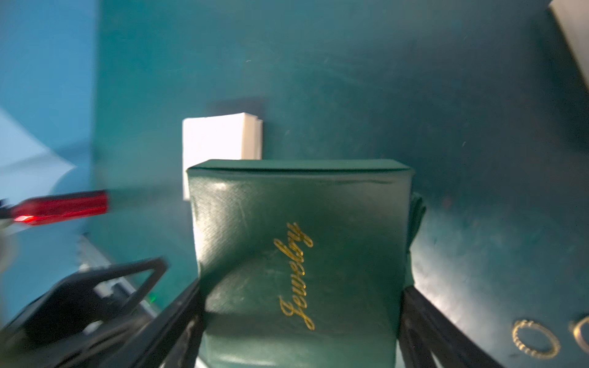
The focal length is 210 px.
Q: What horizontal-and-vertical displacement aligns the gripper with the green lid at [299, 254]? [m] Answer in a sentence.
A: Pointing the fingers straight at the green lid at [299, 254] calls for a shift of 0.003 meters to the left and 0.030 meters up.
